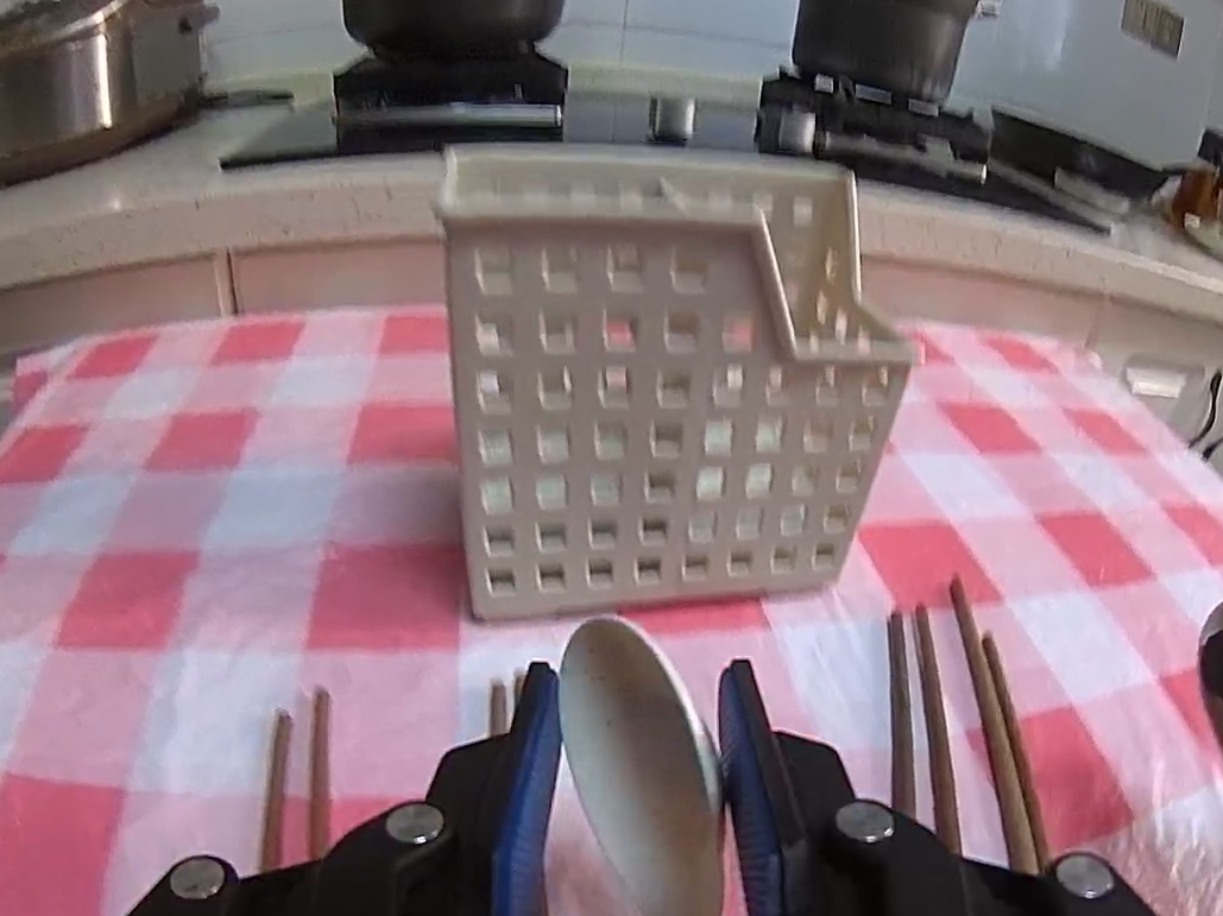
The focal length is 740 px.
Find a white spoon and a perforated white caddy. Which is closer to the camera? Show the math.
White spoon: at (674, 853), depth ≈ 10.6 cm
Perforated white caddy: at (680, 386), depth ≈ 21.5 cm
Comparison: 10.6 < 21.5
Closer to the camera: white spoon
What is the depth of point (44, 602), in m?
0.230
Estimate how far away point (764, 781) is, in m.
0.085
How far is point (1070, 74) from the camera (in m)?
0.976
